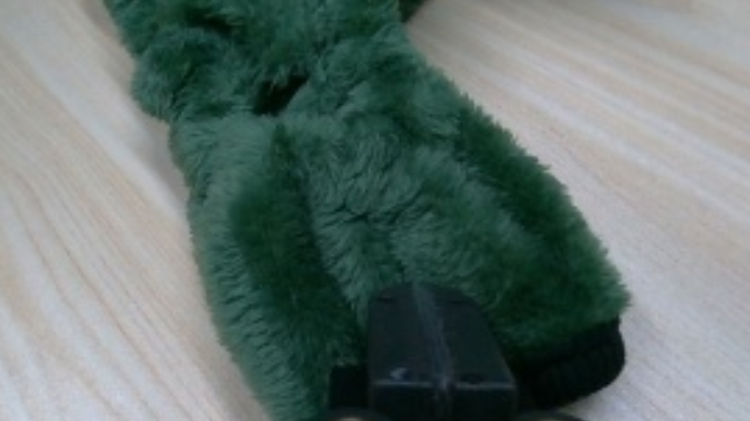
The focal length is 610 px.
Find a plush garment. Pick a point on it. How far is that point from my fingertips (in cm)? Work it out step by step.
Where the fingertips would meet: at (404, 322), depth ≈ 11.2 cm
Plush garment: at (366, 190), depth ≈ 10.9 cm
Ahead = object depth - fingertip depth = 10.9 - 11.2 = -0.3 cm
Right of the fingertips ≈ -0.7 cm
Down from the fingertips ≈ -2.4 cm
Total distance = √(ahead² + right² + down²) = √((-0.3)² + (-0.7)² + (-2.4)²) = 2.5 cm
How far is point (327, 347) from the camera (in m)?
0.10
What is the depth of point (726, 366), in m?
0.11
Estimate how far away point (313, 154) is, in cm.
11.2
